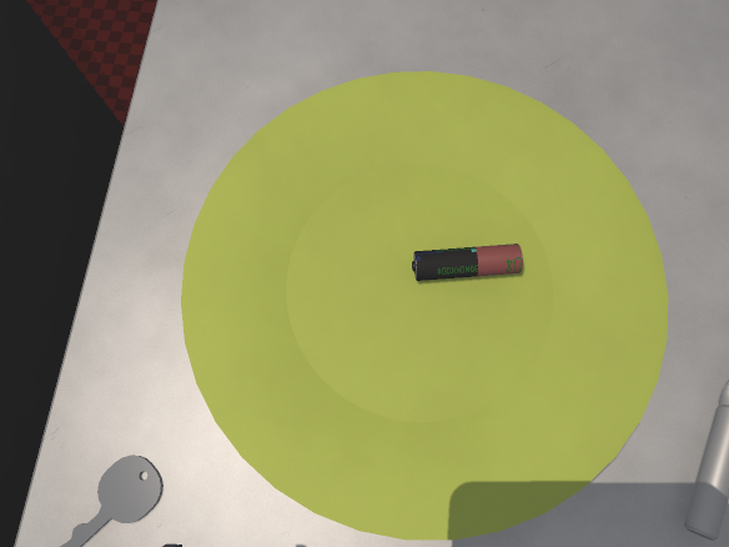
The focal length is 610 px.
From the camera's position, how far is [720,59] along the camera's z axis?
1.096 feet

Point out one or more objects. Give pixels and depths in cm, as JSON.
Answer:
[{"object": "battery", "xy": [467, 261], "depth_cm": 28.5}, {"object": "plate", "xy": [406, 356], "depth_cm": 28.7}, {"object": "key", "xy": [117, 501], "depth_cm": 27.1}]

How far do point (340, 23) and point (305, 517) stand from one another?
0.866 feet

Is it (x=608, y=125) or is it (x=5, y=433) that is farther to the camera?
(x=5, y=433)

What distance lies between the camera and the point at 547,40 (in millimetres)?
340

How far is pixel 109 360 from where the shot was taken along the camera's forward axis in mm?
293

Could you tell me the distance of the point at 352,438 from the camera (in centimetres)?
27.2

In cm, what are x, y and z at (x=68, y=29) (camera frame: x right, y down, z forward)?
(-70.2, -57.7, 141.1)

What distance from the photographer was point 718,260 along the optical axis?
30.1 centimetres

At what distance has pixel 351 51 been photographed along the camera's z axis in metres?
0.34

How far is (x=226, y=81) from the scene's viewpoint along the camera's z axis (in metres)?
0.34

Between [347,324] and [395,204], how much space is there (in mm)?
67

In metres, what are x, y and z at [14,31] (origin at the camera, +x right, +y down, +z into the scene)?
(-0.432, -0.298, 0.734)

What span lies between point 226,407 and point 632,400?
0.18 meters

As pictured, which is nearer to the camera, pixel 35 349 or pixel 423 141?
pixel 423 141

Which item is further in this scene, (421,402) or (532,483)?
(421,402)

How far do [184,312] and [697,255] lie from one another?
0.823 ft

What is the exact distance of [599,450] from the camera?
0.861ft
